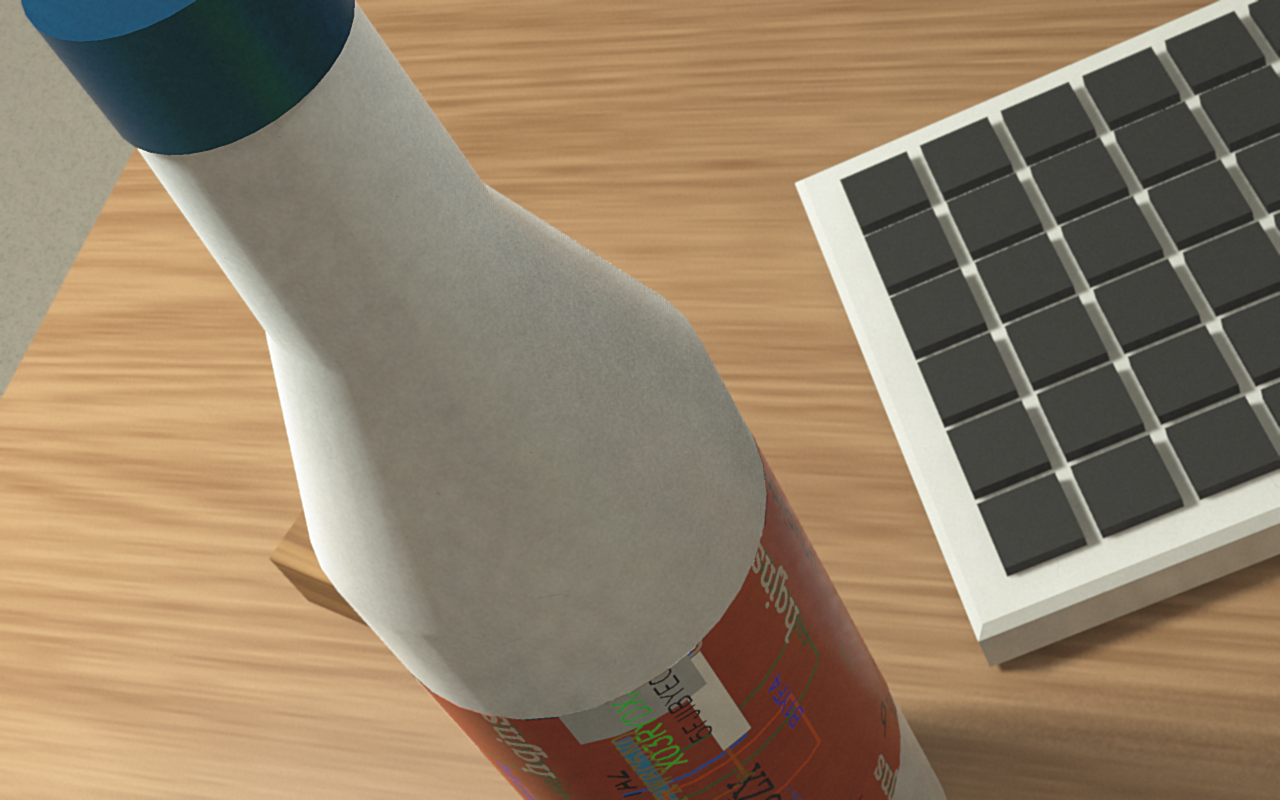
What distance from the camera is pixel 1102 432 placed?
1.289ft

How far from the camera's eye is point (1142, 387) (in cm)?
39.8

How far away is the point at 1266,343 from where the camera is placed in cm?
39.2

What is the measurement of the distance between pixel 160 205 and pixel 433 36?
8.8 cm

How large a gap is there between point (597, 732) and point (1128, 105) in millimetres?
220

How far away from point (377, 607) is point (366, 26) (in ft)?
0.26

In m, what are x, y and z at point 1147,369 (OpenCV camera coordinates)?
(0.098, -0.006, 0.398)

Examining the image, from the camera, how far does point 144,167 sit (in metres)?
0.58

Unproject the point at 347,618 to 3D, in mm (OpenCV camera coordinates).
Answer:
(-65, 48, 454)

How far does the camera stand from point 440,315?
23.9 centimetres

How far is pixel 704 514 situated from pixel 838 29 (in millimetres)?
267

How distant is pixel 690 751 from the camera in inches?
11.48

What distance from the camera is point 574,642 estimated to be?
266mm

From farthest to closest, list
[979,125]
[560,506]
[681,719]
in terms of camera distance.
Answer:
1. [979,125]
2. [681,719]
3. [560,506]

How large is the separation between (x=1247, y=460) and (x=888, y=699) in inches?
3.47

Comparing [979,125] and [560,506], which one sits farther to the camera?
[979,125]

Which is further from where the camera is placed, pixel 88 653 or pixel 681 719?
pixel 88 653

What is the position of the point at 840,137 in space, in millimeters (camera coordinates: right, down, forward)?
(48, -62, 488)

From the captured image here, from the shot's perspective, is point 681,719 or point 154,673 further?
point 154,673

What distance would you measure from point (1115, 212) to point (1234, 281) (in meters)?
0.03

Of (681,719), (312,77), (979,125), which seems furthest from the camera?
(979,125)

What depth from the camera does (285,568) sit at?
0.45 metres

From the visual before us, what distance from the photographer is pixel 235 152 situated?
21.6 cm
